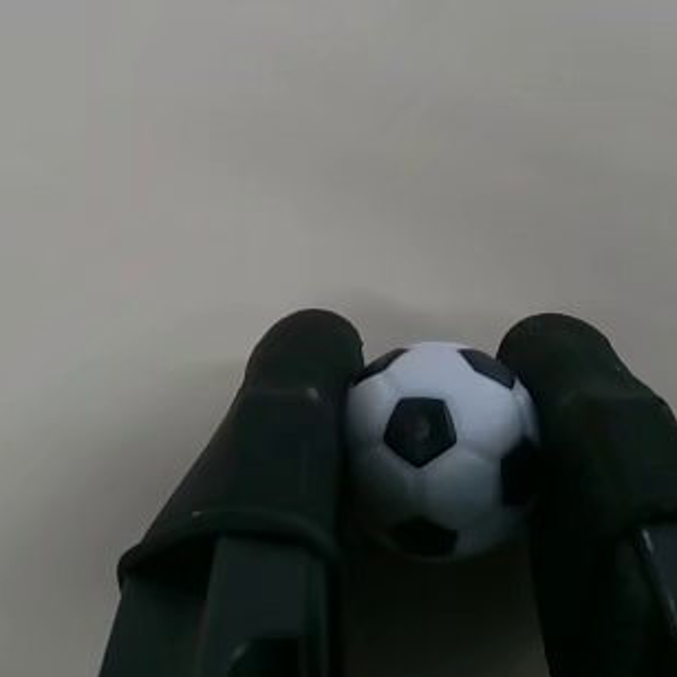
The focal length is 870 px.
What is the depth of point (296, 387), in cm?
7.5
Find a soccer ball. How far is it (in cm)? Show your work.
Position in the image: (433, 444)
Edges: (442, 342), (442, 559)
Size in the image = 559 - 342 = 217 px
Real size ≈ 2.0 cm
Depth = focal length × real size / size in the image = 870 × 2.0 / 217 = 8.0 cm
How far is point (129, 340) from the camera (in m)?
0.108
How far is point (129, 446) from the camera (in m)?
0.098
